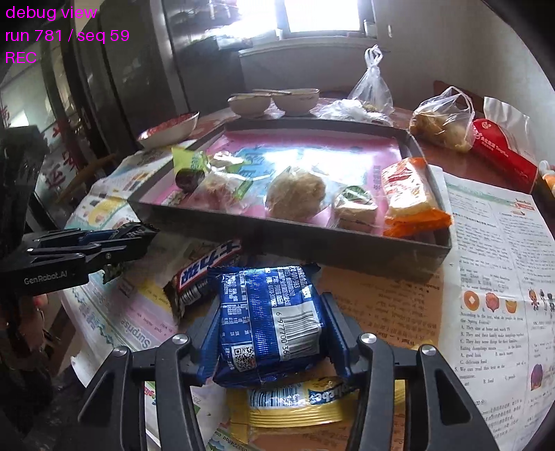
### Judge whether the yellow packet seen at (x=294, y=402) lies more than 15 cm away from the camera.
No

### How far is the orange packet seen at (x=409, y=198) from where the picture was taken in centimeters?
12.8 cm

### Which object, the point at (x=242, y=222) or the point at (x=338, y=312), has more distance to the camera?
The point at (x=242, y=222)

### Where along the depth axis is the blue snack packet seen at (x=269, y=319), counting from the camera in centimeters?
9.6 cm

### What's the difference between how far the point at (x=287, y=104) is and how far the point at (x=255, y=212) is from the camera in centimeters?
21.1 cm

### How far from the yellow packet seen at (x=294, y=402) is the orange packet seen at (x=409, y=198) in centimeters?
14.5 cm

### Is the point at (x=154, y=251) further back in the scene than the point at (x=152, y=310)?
Yes

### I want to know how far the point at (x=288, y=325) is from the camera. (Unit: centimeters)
9.4 cm

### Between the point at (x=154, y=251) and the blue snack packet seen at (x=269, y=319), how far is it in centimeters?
15.2 cm

